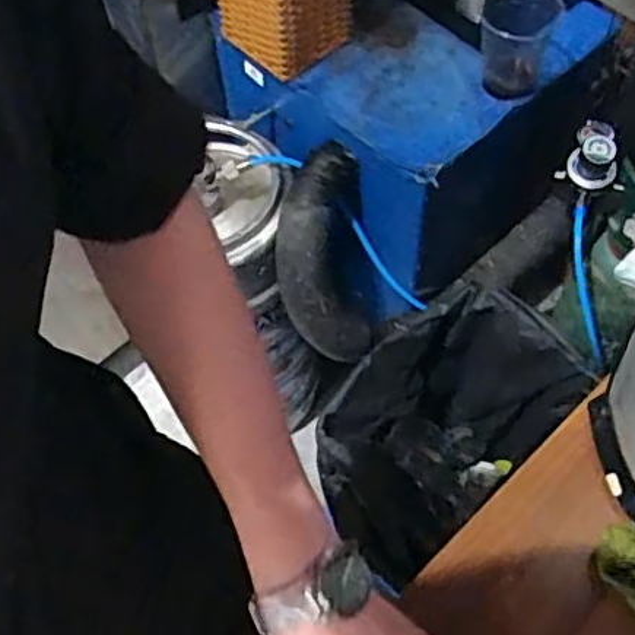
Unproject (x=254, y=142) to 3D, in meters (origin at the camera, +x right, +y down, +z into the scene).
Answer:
(-0.078, -0.226, 1.052)

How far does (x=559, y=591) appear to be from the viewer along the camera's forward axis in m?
0.531

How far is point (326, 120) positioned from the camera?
976mm

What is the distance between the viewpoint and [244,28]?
97.6cm

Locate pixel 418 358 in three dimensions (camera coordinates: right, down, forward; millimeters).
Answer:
(138, 55, 1097)

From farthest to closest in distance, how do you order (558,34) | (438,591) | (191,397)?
(558,34), (438,591), (191,397)

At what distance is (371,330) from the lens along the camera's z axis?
42.42 inches

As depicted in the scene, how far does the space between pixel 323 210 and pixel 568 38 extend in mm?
367

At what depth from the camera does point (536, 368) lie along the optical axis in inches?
42.31

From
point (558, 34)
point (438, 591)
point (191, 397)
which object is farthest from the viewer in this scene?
point (558, 34)

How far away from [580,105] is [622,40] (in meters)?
0.112

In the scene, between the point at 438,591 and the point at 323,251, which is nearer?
the point at 438,591

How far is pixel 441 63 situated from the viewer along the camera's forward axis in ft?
3.295

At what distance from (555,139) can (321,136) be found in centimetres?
34.5

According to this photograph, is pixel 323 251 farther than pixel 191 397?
Yes

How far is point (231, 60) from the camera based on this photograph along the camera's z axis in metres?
1.052

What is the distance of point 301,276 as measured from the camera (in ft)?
3.261

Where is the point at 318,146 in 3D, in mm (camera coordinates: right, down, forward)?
(4, -212, 1008)

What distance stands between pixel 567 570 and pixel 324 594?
226 millimetres

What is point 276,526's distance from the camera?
1.273 ft

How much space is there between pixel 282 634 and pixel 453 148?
0.676 metres

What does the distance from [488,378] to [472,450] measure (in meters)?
0.147
